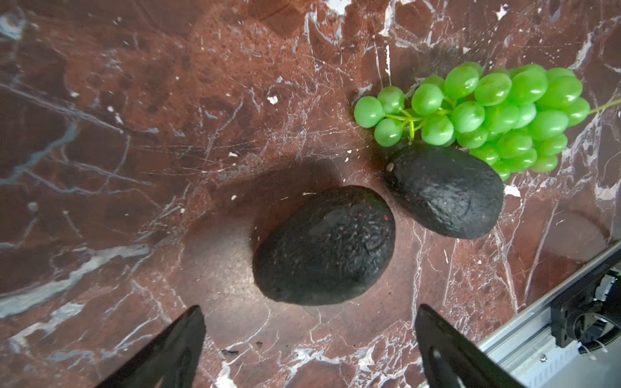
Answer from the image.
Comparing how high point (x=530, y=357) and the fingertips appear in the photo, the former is lower.
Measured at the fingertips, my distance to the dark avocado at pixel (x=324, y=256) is 0.027 metres.
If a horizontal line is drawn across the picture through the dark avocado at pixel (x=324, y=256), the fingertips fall below it.
